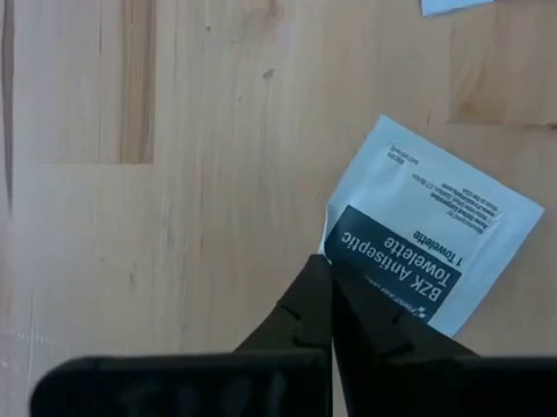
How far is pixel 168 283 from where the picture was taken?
0.110m

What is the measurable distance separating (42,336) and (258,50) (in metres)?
0.104

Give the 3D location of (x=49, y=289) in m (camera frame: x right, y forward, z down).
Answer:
(-0.067, 0.113, 0.024)

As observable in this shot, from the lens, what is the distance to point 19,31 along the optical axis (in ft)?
0.367

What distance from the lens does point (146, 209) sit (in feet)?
0.362

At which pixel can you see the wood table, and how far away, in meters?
(135, 209), 0.110 meters

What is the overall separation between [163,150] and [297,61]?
1.80 inches

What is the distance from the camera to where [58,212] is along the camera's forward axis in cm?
11.2

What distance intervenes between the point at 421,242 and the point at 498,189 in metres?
0.026

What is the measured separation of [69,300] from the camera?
0.113m

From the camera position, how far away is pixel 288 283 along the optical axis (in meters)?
0.108

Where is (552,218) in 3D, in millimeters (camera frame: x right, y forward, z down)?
(78, 101, 3)

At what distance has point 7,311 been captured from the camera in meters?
0.114

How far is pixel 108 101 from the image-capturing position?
4.34 inches

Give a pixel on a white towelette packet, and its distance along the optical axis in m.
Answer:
[436, 250], 0.101 m
